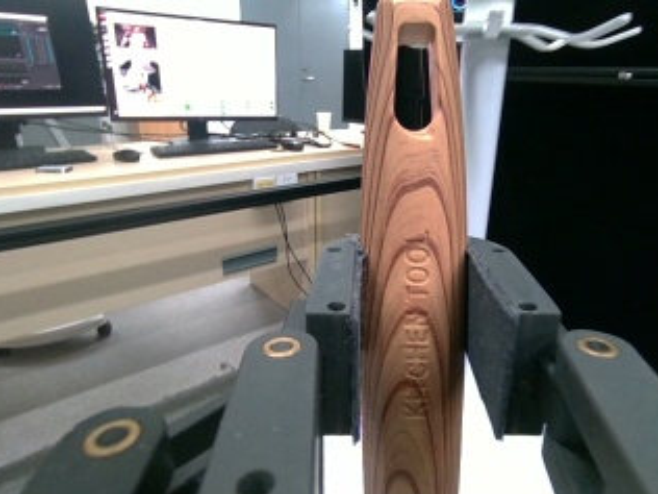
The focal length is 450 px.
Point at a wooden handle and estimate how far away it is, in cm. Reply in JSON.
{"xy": [415, 167], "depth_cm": 9.4}
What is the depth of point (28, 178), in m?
1.162
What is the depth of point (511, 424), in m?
0.081
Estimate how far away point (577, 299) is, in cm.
119.6
